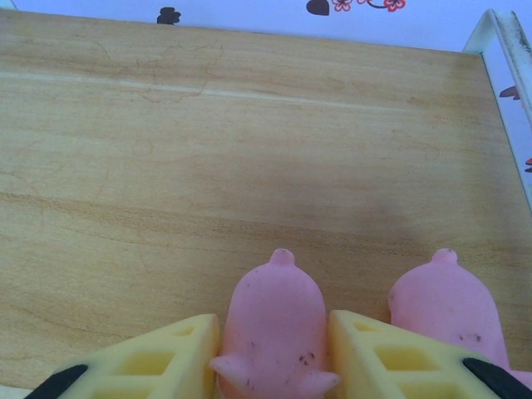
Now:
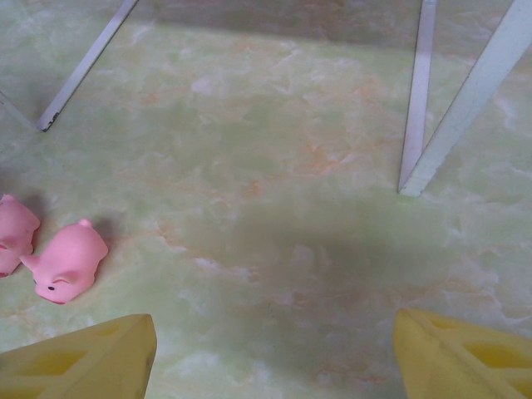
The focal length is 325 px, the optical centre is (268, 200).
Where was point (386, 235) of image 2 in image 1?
out of view
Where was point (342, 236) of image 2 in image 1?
out of view
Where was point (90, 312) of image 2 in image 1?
out of view
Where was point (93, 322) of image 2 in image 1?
out of view
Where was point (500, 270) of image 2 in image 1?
out of view
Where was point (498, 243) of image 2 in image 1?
out of view
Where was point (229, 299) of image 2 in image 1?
out of view
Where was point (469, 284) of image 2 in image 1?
out of view
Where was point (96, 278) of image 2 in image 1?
out of view
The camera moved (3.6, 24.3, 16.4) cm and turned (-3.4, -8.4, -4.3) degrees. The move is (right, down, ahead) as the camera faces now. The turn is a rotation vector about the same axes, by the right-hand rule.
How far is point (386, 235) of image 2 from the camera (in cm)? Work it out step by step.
In image 1: out of view, so can't triangulate
Depth ≈ 19.8 cm
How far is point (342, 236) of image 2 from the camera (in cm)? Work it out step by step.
In image 1: out of view, so can't triangulate
Depth ≈ 20.0 cm
